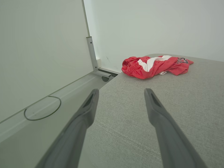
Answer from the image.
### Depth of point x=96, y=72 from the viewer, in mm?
1087 mm.

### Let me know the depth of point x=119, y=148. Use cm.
21.6 cm.

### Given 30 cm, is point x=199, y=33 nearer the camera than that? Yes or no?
No.

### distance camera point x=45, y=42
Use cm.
72.1 cm.

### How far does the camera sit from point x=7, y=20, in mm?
566 mm.

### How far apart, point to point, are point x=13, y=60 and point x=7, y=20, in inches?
7.7 in.

